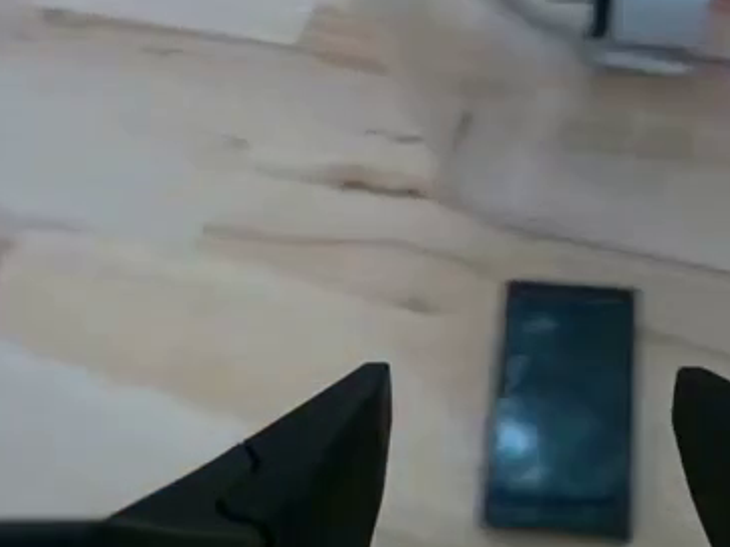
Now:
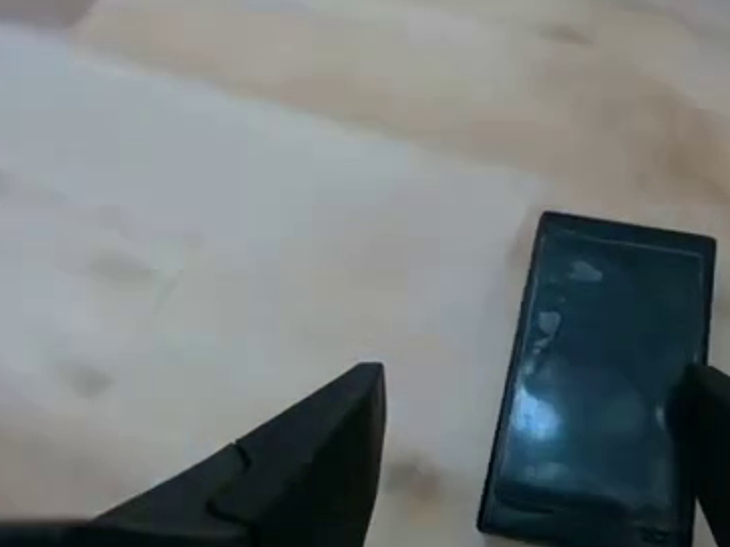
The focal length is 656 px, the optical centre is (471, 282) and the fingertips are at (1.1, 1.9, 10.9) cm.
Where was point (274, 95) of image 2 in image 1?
[154, 382]
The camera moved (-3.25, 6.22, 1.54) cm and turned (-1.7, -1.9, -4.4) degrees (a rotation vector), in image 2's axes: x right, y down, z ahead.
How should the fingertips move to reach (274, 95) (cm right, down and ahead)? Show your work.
In image 1: (154, 382)
Lens distortion: small
Corrected for the turn = (154, 382) rotated by (1.7, 1.9, 4.4) degrees = (176, 338)
Disparity in y = 338 − 95 = 243 px
Pixels from centre = 338 − 282 = 56 px
Depth = (focal length × move down − pixels from centre × move ahead) ÷ disparity = (656 × 6.22 − 56 × 1.54) ÷ 243 = (4080.32 − 86.24) ÷ 243 = 3994.08 ÷ 243 = 16.4 cm
Right of the camera = (x − centre x) × depth ÷ focal length = (274 − 471) × 16.4 ÷ 656 = -4.9 cm
Down from the camera = (y − centre y) × depth ÷ focal length = (95 − 282) × 16.4 ÷ 656 = -4.7 cm
Offset = (right, down, depth) − fingertips = (-4.9, -4.7, 16.4) − (1.1, 1.9, 10.9) = (-6.0, -6.6, 5.5) cm
Between the fingers? no
